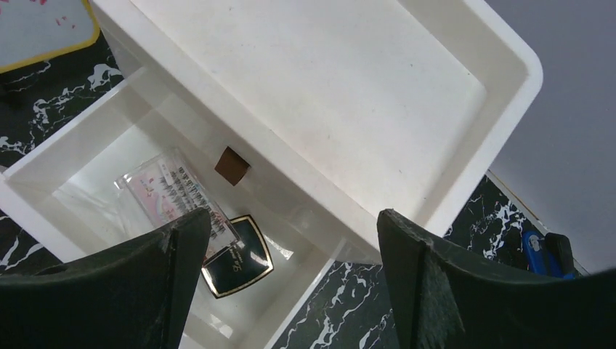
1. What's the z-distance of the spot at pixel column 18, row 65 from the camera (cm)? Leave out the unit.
35.2
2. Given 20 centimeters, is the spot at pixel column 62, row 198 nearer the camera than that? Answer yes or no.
No
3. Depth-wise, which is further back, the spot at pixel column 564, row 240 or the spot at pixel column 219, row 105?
spot at pixel column 564, row 240
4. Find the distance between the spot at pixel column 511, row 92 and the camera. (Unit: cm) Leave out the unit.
23.9
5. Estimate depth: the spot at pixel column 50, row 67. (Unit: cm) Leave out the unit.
38.5
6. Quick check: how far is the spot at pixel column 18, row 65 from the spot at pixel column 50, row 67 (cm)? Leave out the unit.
3.6
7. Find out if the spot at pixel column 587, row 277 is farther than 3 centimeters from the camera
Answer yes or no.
Yes
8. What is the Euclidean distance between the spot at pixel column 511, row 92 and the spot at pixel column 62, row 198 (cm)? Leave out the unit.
39.6
